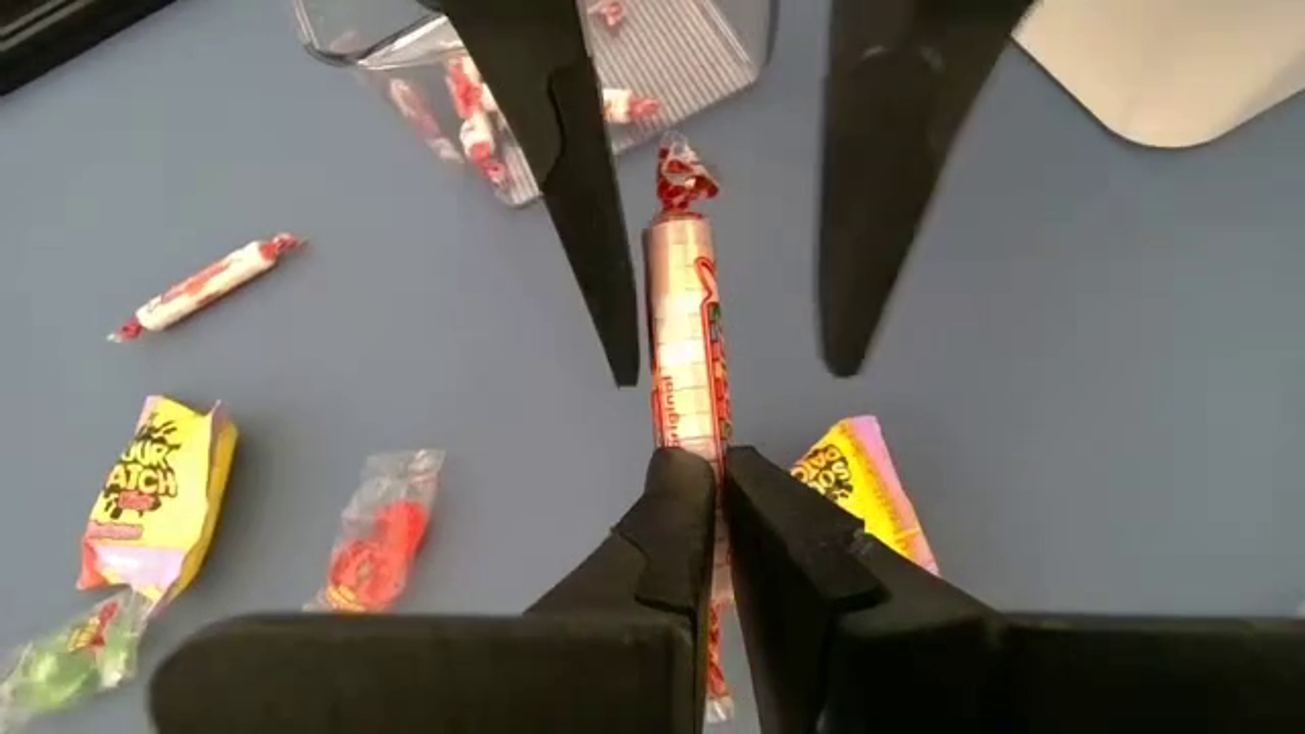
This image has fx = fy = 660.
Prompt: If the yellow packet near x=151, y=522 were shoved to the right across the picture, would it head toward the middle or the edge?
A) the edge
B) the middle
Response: B) the middle

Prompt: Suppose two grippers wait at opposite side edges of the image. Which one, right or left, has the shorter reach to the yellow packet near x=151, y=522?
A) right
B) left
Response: B) left

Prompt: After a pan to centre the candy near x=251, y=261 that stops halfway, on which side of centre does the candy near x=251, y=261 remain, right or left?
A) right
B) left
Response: B) left

